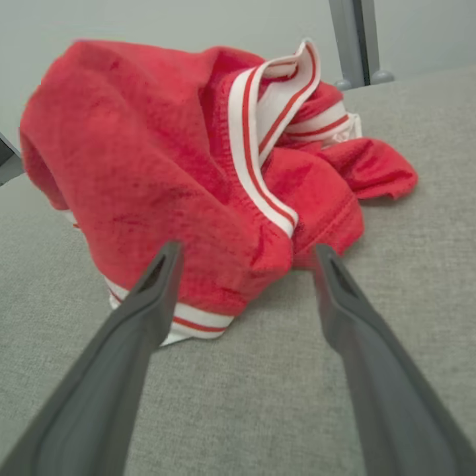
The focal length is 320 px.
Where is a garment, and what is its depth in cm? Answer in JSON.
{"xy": [172, 172], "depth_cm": 13.0}
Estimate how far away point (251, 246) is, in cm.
14.5
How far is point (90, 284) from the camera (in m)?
0.244
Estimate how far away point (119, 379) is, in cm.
6.4
